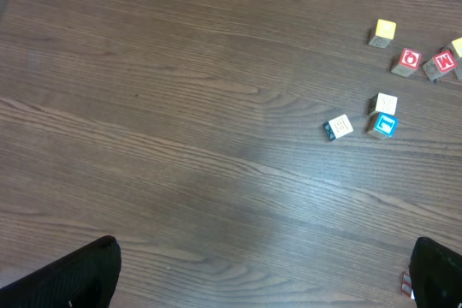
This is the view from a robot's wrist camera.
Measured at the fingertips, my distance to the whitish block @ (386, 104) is 40.7 cm.
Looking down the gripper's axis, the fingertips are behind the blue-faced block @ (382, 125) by 33.3 cm.
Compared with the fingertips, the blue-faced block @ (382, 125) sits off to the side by 18.7 cm to the right.
